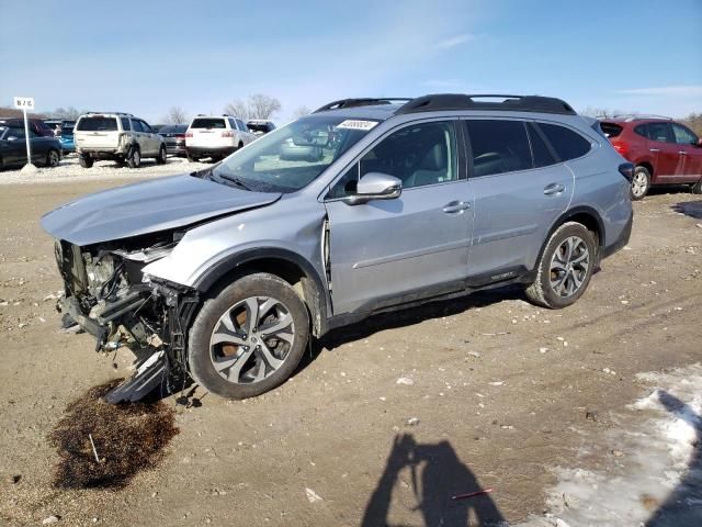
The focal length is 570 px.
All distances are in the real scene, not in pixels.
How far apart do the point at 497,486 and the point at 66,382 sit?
2.92m

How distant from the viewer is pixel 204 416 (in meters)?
3.57

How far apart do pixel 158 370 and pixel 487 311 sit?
10.7 ft

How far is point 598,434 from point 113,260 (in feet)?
10.4

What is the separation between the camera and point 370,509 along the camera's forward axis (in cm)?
274

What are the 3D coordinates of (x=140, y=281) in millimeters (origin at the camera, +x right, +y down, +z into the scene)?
(-1290, 111, 3490)

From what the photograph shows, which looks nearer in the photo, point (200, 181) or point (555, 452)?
point (555, 452)

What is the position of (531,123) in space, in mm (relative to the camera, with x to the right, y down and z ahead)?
(1633, -1265, 5141)

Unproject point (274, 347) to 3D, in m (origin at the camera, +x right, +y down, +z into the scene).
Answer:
(-0.51, 0.57, 3.83)

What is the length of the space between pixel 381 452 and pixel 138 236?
193 cm

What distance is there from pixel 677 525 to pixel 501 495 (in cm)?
79

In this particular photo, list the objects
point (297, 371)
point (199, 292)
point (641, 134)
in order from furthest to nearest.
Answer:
point (641, 134) > point (297, 371) > point (199, 292)

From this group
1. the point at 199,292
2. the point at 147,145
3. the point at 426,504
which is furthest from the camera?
the point at 147,145

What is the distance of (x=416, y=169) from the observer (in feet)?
14.1

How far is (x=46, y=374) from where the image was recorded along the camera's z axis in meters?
4.02

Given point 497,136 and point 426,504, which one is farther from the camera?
point 497,136

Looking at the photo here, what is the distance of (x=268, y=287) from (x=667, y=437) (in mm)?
2571

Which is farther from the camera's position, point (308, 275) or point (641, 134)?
point (641, 134)

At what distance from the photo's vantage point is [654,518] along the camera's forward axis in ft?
8.79

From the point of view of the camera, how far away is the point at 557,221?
16.8 ft

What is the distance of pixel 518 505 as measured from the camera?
109 inches

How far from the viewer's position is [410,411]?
3660 millimetres

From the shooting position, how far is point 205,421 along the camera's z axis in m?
3.52
